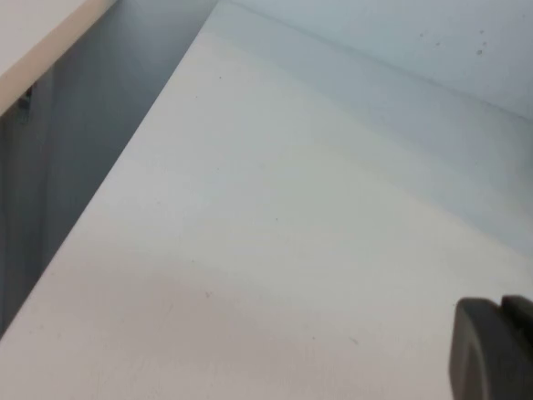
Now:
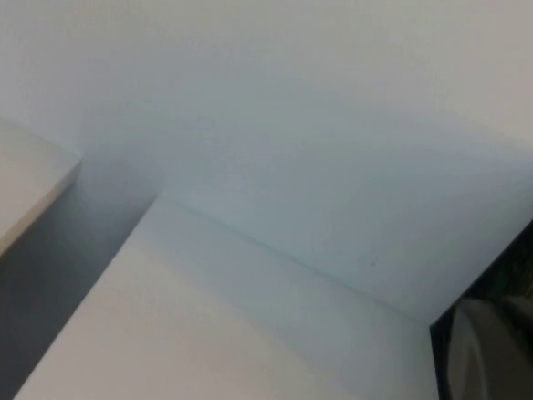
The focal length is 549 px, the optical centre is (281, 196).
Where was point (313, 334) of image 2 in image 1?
[421, 128]
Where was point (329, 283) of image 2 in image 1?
[426, 85]
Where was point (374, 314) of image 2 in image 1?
[483, 114]
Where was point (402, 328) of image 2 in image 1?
[517, 127]
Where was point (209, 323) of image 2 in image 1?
[306, 112]
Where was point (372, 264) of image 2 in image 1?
[481, 50]
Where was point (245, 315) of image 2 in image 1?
[342, 108]
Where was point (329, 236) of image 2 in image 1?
[428, 21]
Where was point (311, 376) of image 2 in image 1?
[429, 164]
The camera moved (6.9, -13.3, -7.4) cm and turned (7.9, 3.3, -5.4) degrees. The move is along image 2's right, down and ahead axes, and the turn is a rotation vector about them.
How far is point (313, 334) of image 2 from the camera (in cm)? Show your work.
Same point in image 1: (421, 128)
Lens distortion: small
Without the rotation = (421, 128) rotated by (-7.9, -3.3, 5.4) degrees = (389, 216)
Shift in y = 216 - 334 = -118 px
Pixels from centre = 216 - 196 = 20 px
Depth = (focal length * move down - pixels from centre * move ahead) / shift = (549 * (-13.3) - 20 * (-7.4)) / (-118) = (-7301.7 - (-148)) / (-118) = -7153.7 / (-118) = 60.6 cm
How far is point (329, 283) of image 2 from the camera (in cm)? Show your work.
Same point in image 1: (426, 85)
Lens distortion: small
Without the rotation = (426, 85) rotated by (-7.9, -3.3, 5.4) degrees = (397, 175)
Shift in y = 175 - 283 = -108 px
Pixels from centre = 175 - 196 = -21 px
Depth = (focal length * move down - pixels from centre * move ahead) / shift = (549 * (-13.3) - (-21) * (-7.4)) / (-108) = (-7301.7 - 155.4) / (-108) = -7457.1 / (-108) = 69.0 cm
